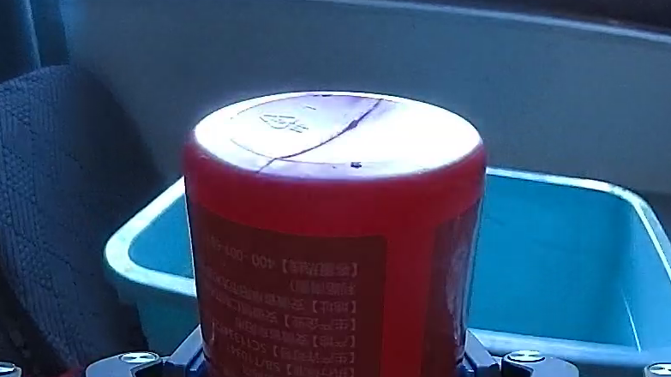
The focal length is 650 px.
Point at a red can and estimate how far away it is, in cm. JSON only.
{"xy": [335, 211], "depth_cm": 8.4}
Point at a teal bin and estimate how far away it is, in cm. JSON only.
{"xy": [583, 280], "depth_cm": 46.5}
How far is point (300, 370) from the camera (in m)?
0.093
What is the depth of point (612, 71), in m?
0.882
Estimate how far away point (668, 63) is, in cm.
85.7
